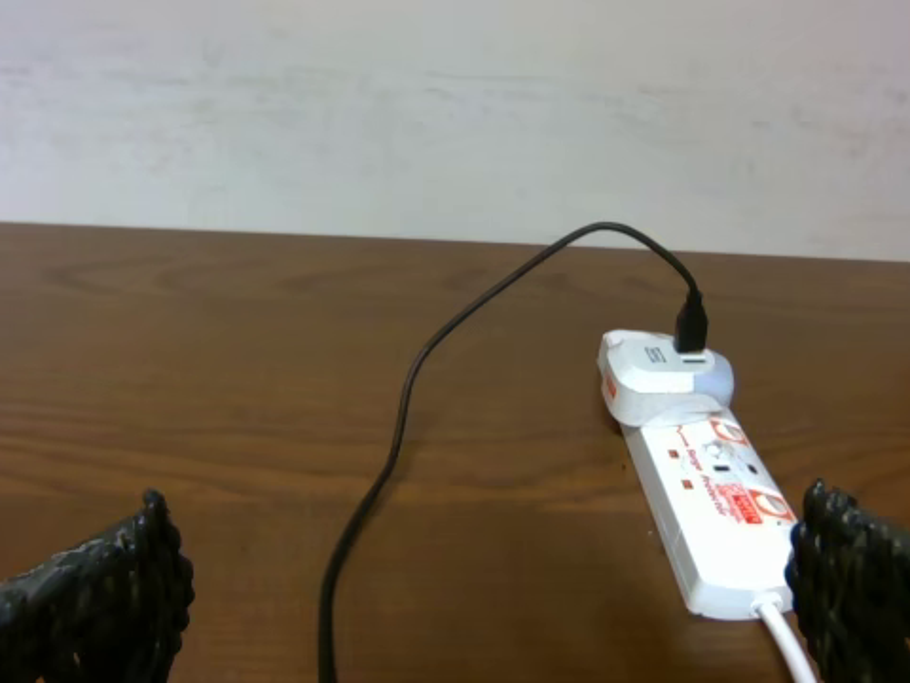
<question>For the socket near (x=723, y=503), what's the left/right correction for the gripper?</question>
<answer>It's 0.11m right.</answer>
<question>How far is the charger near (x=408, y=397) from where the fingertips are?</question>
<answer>The fingertips are 0.29m from the charger near (x=408, y=397).</answer>
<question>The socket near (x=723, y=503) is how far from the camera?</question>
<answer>Looks like 0.29m.</answer>
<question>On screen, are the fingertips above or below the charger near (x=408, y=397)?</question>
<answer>In the photo, the fingertips are below the charger near (x=408, y=397).</answer>
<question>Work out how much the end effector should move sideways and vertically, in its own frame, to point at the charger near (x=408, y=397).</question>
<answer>Move 0.04m left and 0.12m down.</answer>
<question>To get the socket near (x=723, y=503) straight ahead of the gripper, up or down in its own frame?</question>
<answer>The gripper should go down.</answer>
